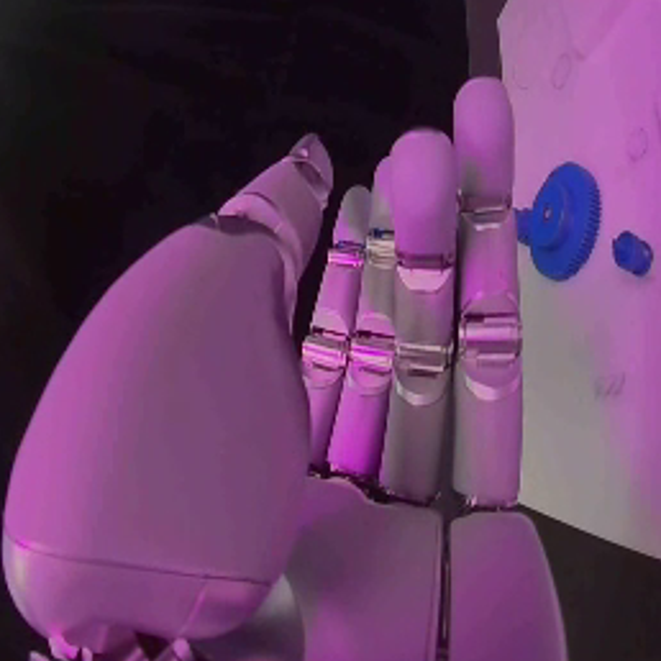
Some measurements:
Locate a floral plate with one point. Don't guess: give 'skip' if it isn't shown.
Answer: skip
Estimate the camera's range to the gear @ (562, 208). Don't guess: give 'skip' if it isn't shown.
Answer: 18 cm
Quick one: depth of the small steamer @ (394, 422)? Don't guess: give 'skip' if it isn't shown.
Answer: skip
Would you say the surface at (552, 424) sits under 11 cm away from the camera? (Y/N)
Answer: N
